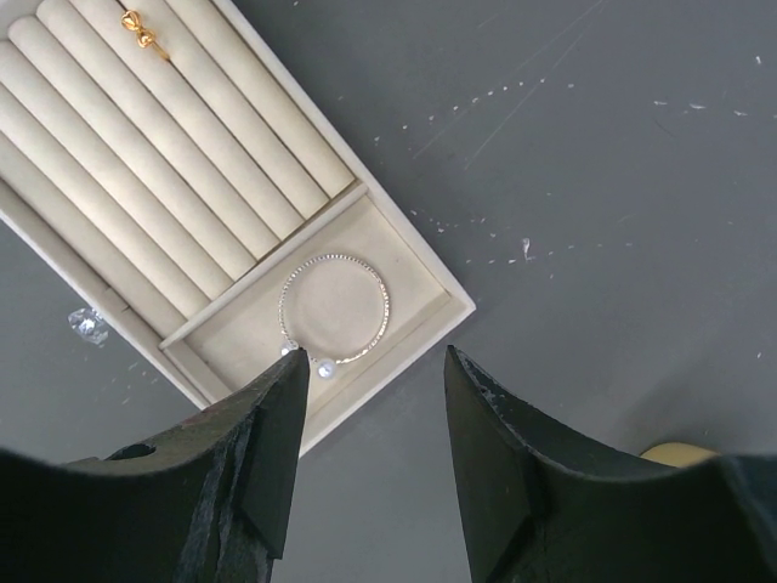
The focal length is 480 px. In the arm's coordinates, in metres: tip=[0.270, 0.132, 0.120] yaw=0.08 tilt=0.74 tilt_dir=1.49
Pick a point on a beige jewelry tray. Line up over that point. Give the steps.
Beige jewelry tray: at (73, 170)
Going straight down, the gripper lands at: (350, 305)
Gap right in the picture ≈ -0.125 m
Gap up in the picture ≈ 0.065 m
Picture right, in the arm's axes = (cos(yaw), sin(yaw)) = (cos(0.08), sin(0.08)) = (0.997, 0.080)
Picture up, in the arm's axes = (-sin(yaw), cos(yaw)) = (-0.080, 0.997)
Move = gap right * picture right + gap up * picture up = -0.125 * (0.997, 0.080) + 0.065 * (-0.080, 0.997) = (-0.130, 0.055) m
New position = tip + move = (0.270, 0.132) + (-0.130, 0.055) = (0.140, 0.187) m
Length of the move = sqrt((-0.130)^2 + 0.055^2) = 0.141 m
Lined up to begin with (within 0.02 m)? 0.141 >= 0.02, so no
